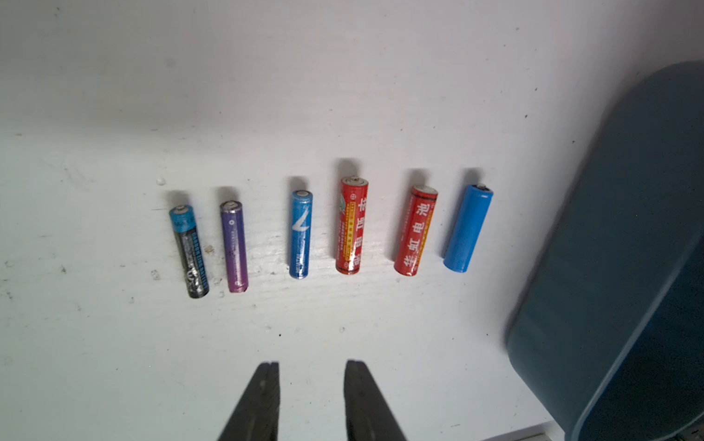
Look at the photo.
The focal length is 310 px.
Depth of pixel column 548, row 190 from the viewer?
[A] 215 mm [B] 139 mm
[A]
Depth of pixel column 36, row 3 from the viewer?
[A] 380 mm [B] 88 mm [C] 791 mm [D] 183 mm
[B]
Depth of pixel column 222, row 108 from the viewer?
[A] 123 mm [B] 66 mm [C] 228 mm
[A]
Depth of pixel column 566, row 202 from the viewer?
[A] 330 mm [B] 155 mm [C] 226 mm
[C]
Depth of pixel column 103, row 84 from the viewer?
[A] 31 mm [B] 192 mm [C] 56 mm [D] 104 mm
[D]
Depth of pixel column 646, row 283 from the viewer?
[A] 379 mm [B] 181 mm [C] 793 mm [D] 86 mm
[B]
